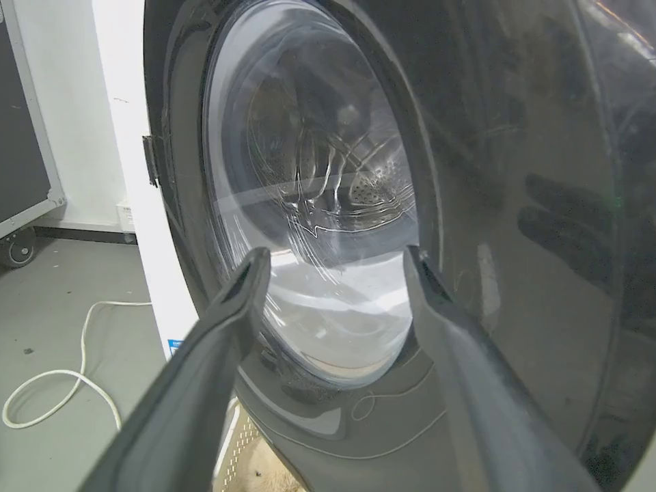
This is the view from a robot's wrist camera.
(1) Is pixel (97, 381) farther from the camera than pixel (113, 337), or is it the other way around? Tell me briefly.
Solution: Farther: pixel (113, 337)
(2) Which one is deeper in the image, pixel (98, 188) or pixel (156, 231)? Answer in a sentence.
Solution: The more distant is pixel (98, 188).
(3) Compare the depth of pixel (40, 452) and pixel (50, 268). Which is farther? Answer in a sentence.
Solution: Pixel (50, 268) sits farther back.
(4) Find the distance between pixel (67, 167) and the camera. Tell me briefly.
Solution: Approximately 107.9 centimetres.
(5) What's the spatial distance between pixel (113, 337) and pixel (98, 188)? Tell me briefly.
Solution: 56.2 centimetres or so.
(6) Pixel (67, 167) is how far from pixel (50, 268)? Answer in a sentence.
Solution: I'd say 32.2 centimetres.
